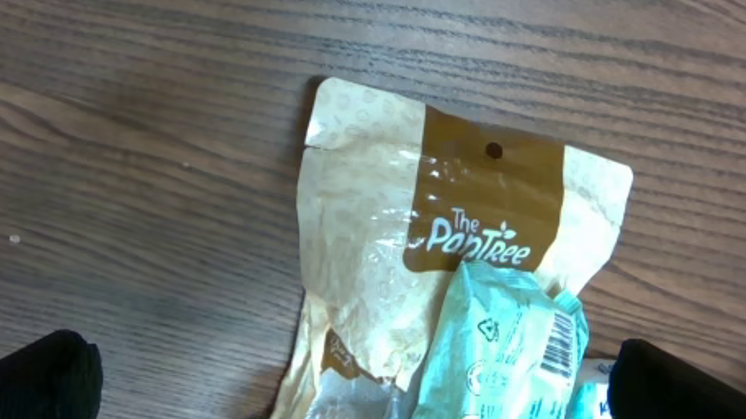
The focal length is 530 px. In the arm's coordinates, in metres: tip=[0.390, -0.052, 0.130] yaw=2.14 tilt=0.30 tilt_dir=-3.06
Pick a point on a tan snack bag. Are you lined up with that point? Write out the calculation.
Tan snack bag: at (434, 190)
Going straight down, the gripper lands at: (306, 211)
Offset right in the picture ≈ 0.048 m
Offset up in the picture ≈ 0.008 m
Picture right, in the arm's axes = (cos(yaw), sin(yaw)) = (cos(2.14), sin(2.14)) = (-0.539, 0.842)
Picture up, in the arm's axes = (-sin(yaw), cos(yaw)) = (-0.842, -0.539)
Move = offset right * picture right + offset up * picture up = 0.048 * (-0.539, 0.842) + 0.008 * (-0.842, -0.539) = (-0.033, 0.036) m
Target = tip + move = (0.390, -0.052) + (-0.033, 0.036) = (0.357, -0.016) m
Length of the move = sqrt((-0.033)^2 + 0.036^2) = 0.049 m
Lined up (within 0.02 m)? 0.049 >= 0.02, so no
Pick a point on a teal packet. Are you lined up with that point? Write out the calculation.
Teal packet: at (506, 352)
Going straight down, the gripper lands at: (306, 211)
Offset right in the picture ≈ 0.074 m
Offset up in the picture ≈ -0.052 m
Picture right, in the arm's axes = (cos(yaw), sin(yaw)) = (cos(2.14), sin(2.14)) = (-0.539, 0.842)
Picture up, in the arm's axes = (-sin(yaw), cos(yaw)) = (-0.842, -0.539)
Move = offset right * picture right + offset up * picture up = 0.074 * (-0.539, 0.842) + (-0.052) * (-0.842, -0.539) = (0.004, 0.090) m
Target = tip + move = (0.390, -0.052) + (0.004, 0.090) = (0.394, 0.038) m
Length of the move = sqrt(0.004^2 + 0.090^2) = 0.090 m
Lined up (within 0.02 m)? 0.090 >= 0.02, so no
